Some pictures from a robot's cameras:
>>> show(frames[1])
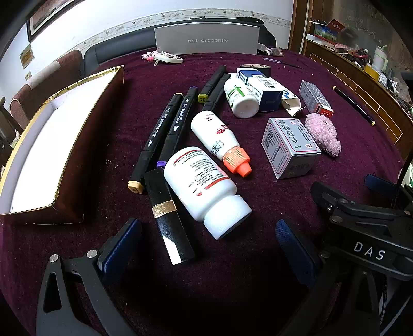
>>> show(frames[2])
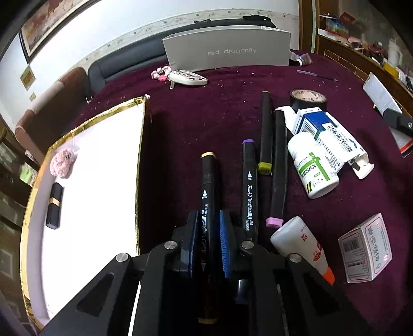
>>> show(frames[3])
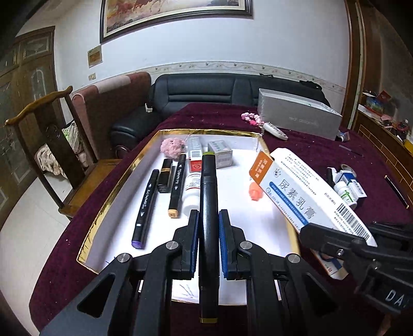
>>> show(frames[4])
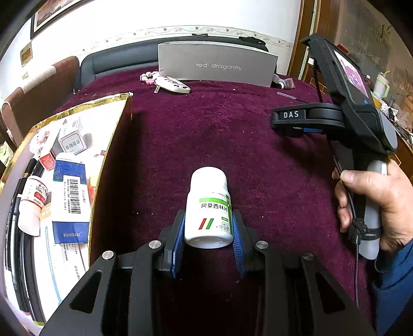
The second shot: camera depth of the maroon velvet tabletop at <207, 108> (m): 0.217
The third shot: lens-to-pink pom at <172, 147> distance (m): 0.310
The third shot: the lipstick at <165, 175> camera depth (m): 0.256
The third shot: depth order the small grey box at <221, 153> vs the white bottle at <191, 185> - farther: small grey box
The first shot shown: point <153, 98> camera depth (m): 0.215
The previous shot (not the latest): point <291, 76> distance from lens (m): 1.285
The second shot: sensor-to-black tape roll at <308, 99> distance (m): 0.163
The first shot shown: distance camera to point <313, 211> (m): 0.115
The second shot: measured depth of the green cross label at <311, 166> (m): 0.112
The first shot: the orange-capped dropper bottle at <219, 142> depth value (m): 0.130
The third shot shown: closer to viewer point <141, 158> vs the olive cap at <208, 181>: olive cap at <208, 181>
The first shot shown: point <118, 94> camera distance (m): 0.237
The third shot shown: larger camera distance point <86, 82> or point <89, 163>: point <86, 82>
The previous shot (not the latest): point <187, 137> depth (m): 0.349
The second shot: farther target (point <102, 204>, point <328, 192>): point <102, 204>
